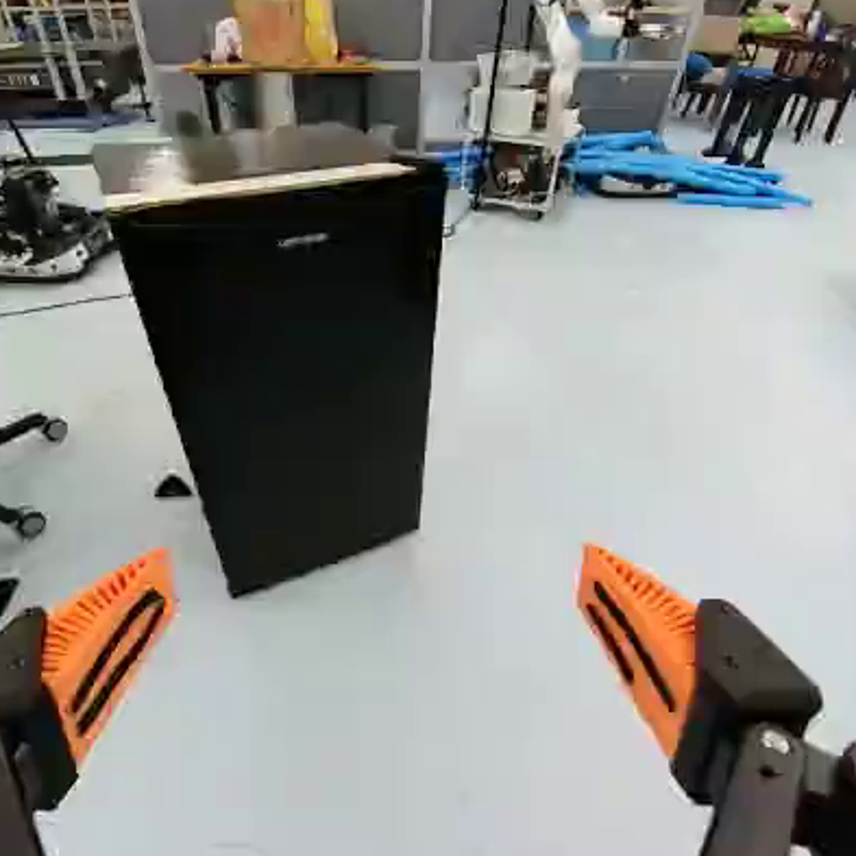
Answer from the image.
the black fridge measured width: 43.7 centimeters.
